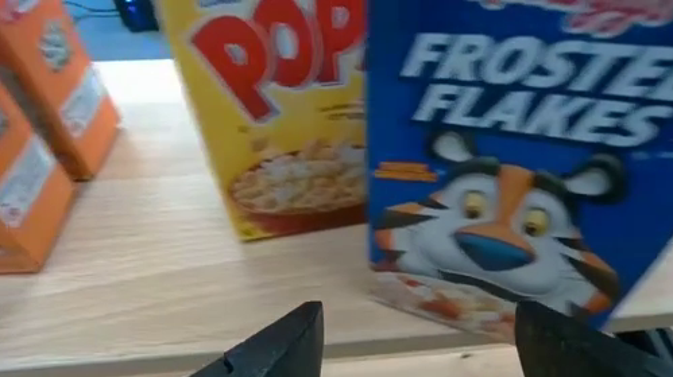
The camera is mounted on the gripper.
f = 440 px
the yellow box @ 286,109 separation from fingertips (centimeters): 8
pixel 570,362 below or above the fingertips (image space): below
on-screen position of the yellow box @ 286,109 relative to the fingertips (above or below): above
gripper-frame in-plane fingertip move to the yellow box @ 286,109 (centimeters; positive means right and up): (-4, 5)
